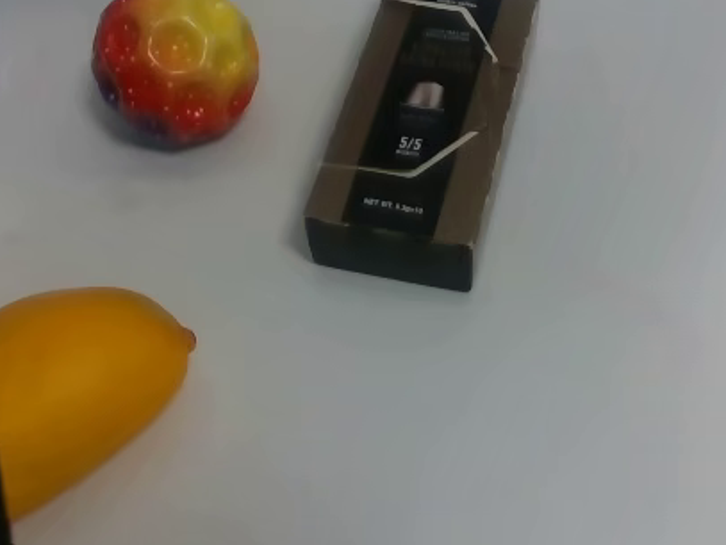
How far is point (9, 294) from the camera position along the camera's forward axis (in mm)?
457

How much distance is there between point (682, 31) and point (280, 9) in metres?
0.201

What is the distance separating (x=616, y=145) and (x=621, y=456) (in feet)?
0.512

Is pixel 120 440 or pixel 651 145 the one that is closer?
pixel 120 440

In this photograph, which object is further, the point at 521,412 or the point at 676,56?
the point at 676,56

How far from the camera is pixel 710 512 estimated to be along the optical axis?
385mm

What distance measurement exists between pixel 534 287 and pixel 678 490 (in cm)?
10.0

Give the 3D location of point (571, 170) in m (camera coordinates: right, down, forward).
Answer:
(0.093, -0.046, 0.482)

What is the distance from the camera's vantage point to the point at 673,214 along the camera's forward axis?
0.464m

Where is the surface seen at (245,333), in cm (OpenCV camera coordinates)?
(-4.7, 2.5, 43.9)

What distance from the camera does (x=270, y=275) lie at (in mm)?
456

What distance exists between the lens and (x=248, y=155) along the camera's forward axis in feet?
1.628

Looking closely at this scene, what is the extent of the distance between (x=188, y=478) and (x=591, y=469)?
148mm

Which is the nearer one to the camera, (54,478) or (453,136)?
(54,478)

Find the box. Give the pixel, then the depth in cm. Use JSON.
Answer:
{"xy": [420, 123], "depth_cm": 45.2}

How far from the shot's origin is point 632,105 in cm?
50.2

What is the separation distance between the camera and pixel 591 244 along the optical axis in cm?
45.7

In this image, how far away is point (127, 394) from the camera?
0.383 meters
